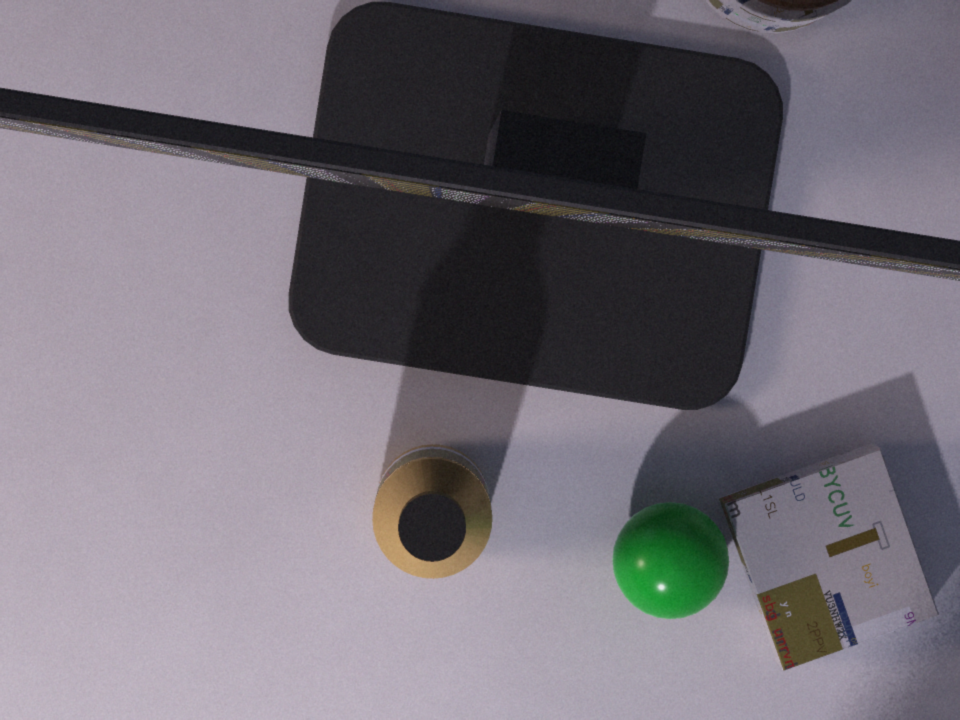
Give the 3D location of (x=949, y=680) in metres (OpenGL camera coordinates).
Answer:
(0.228, -0.156, -1.284)

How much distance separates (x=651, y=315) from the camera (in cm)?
126.3

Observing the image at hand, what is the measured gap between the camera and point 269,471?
127.4 centimetres

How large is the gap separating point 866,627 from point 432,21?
35.4 cm

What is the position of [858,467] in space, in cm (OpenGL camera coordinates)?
(17.9, -5.1, -124.9)

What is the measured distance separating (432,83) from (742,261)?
0.559 ft

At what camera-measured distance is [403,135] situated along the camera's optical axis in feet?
4.122

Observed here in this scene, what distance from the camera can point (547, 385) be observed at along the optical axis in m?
1.264

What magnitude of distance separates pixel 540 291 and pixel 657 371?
2.67 inches

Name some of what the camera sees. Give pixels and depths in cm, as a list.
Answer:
- bottle [432, 512]: 116.0 cm
- box [828, 556]: 125.1 cm

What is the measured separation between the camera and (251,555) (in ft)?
4.186

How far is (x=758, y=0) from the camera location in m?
1.167

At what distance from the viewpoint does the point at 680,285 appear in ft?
4.140

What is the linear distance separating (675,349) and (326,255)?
0.173 meters

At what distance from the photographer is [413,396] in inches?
50.11
